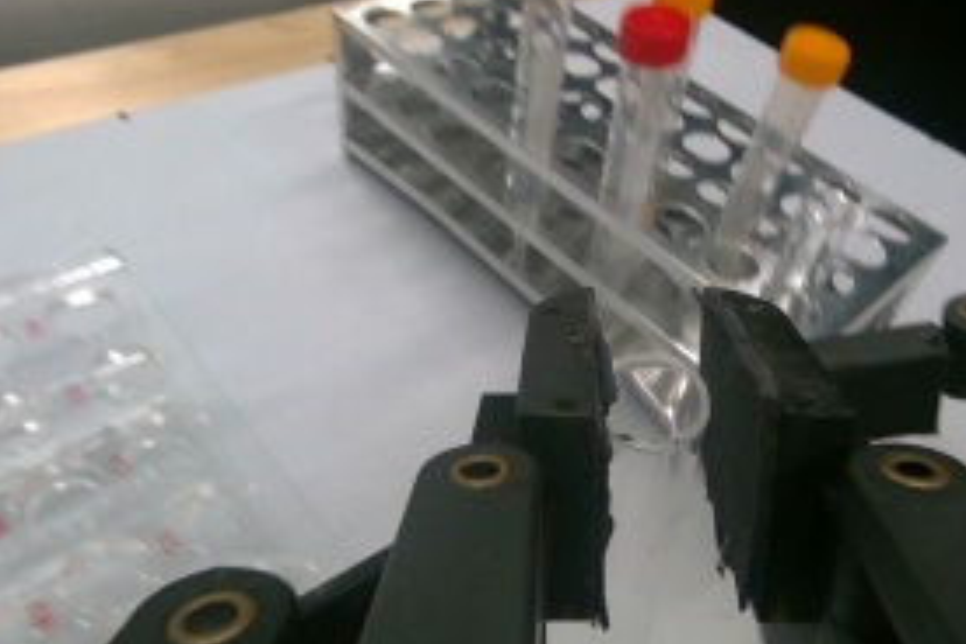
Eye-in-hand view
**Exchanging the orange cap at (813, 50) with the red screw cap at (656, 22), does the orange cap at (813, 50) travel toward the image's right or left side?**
left

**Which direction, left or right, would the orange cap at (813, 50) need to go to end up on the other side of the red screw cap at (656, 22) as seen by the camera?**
left

